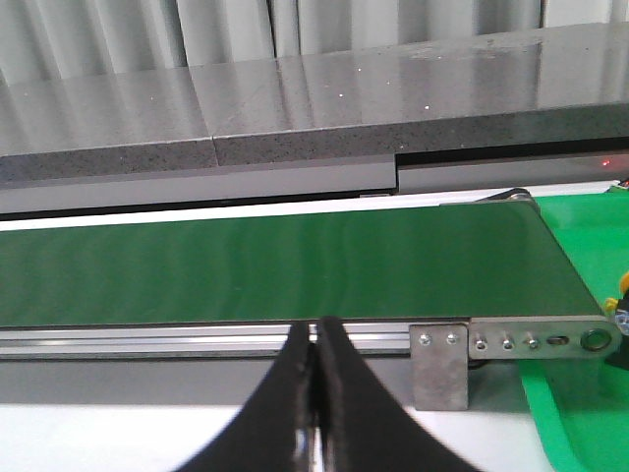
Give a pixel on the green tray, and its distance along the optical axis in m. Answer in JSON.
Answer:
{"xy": [581, 414], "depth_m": 0.297}

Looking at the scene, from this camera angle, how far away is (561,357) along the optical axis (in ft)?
0.927

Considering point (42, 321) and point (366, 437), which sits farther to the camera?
point (42, 321)

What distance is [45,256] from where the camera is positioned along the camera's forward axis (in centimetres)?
42.8

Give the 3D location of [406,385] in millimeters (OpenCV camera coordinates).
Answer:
(65, 110, 333)

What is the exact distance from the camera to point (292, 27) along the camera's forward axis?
112.6 cm

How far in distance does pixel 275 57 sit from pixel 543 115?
774mm

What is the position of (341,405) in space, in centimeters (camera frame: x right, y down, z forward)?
(0.5, 2.9, 7.7)

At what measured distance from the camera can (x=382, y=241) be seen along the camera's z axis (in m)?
0.378

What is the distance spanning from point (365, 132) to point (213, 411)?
1.164 feet

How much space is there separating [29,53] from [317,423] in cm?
147.7

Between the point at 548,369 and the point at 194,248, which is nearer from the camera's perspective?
the point at 548,369

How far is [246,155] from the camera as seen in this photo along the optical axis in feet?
1.963

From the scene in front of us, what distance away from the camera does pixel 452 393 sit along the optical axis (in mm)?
309

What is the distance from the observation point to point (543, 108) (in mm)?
536

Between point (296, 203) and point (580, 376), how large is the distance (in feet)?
1.278

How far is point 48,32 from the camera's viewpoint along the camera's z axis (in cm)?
119.2

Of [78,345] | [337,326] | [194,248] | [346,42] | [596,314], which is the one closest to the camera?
[337,326]
